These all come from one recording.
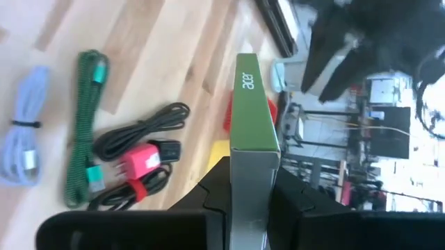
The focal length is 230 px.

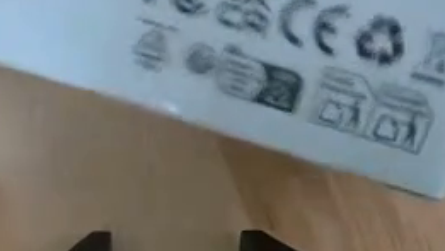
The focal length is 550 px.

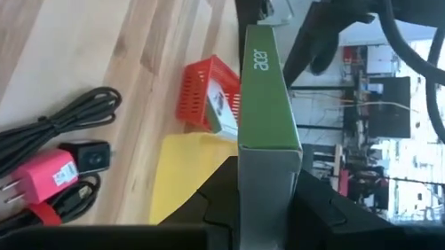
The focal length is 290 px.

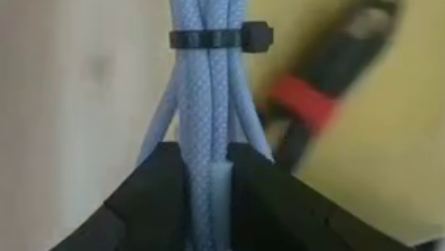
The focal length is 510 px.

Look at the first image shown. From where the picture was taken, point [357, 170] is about 10 ft away.
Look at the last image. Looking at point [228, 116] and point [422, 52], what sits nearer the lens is point [228, 116].
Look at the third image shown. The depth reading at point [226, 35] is 2 ft.
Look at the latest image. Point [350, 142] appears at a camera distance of 1 ft.
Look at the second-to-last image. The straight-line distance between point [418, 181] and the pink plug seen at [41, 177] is 12 ft.
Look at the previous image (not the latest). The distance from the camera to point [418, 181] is 10 ft.
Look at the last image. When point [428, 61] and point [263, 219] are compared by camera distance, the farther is point [428, 61].
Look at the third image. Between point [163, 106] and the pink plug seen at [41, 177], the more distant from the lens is point [163, 106].
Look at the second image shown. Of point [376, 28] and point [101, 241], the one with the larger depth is point [101, 241].
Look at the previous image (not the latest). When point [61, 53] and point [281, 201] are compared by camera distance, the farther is point [61, 53].
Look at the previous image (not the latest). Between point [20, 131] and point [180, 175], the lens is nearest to point [20, 131].
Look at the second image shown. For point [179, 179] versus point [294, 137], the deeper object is point [179, 179].
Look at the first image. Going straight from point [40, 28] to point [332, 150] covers 11 ft.
